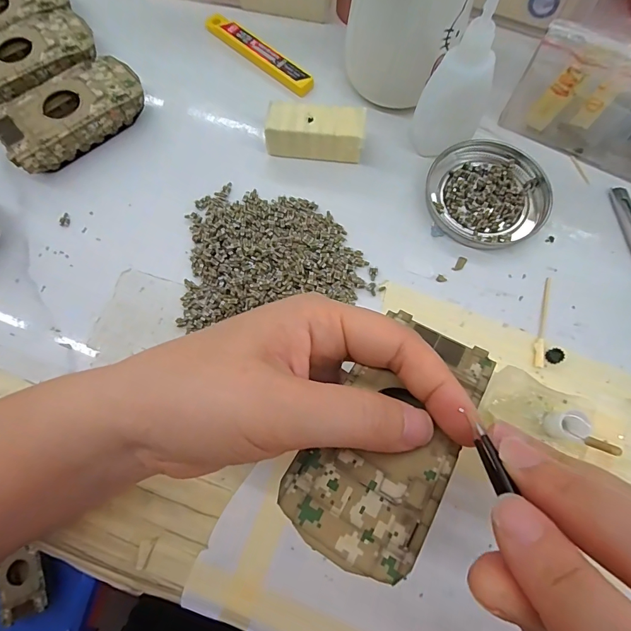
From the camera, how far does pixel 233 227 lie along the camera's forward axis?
0.255 m

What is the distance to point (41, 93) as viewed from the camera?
26.5cm

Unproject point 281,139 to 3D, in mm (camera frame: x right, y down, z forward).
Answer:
(-23, -116, 260)

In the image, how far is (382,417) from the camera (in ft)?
0.421

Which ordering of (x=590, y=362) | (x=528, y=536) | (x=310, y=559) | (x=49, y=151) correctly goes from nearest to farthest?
(x=528, y=536) → (x=310, y=559) → (x=590, y=362) → (x=49, y=151)

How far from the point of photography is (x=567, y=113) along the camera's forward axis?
10.12 inches

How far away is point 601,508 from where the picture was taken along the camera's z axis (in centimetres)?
9.7

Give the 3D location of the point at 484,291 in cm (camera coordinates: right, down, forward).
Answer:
(10.6, -1.5, 24.9)

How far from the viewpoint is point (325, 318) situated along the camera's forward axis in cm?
15.1

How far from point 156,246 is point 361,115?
15.9cm

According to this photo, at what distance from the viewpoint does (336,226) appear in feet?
0.849

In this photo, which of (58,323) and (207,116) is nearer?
(58,323)

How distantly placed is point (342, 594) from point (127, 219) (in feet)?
0.837

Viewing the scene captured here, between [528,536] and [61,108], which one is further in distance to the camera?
[61,108]

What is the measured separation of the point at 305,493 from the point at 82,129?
0.880 feet

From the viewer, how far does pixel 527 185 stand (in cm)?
26.9

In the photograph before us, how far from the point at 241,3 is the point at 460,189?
0.233 metres

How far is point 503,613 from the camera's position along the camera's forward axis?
96mm

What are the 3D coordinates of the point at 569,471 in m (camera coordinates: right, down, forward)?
(0.070, 0.043, 0.109)

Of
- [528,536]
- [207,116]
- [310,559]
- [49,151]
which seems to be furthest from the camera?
[207,116]

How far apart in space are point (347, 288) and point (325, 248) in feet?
0.097

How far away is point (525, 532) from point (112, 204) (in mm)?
284

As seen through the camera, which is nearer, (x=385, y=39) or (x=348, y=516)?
(x=348, y=516)
